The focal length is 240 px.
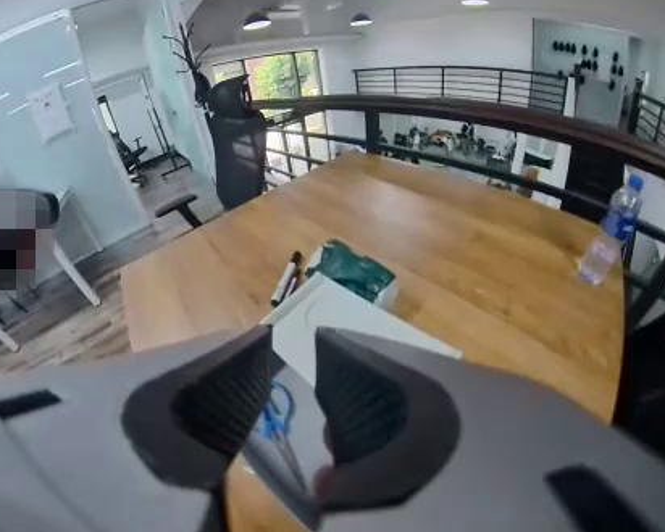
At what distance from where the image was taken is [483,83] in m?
4.581

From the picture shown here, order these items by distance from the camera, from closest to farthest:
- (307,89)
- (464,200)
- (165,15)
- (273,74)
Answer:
(464,200) → (165,15) → (273,74) → (307,89)

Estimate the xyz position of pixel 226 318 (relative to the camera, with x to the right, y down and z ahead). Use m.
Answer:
(-0.211, 0.114, 0.475)

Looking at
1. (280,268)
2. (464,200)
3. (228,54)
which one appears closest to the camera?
(280,268)

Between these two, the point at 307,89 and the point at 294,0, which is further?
the point at 307,89

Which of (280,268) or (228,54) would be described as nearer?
(280,268)

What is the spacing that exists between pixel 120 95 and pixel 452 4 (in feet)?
25.275

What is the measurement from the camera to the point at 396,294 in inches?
18.10

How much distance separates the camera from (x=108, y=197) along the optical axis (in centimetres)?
180.3

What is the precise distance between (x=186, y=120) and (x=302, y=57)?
517.2 centimetres

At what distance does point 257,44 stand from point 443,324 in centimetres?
628.4

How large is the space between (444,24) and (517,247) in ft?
23.682

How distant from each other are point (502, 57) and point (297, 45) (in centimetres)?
521.3

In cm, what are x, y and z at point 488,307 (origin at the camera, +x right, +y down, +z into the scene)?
(28.9, 8.6, 43.3)

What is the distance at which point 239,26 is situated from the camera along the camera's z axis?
10.538ft

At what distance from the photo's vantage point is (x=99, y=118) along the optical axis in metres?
1.353

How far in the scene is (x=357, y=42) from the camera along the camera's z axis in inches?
220.01

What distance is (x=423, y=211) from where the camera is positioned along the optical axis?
65.0cm

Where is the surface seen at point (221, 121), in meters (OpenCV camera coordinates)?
(-0.534, -0.690, 0.962)

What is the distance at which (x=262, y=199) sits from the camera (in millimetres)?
792

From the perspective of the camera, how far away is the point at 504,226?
1.865ft

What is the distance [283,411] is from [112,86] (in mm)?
5769
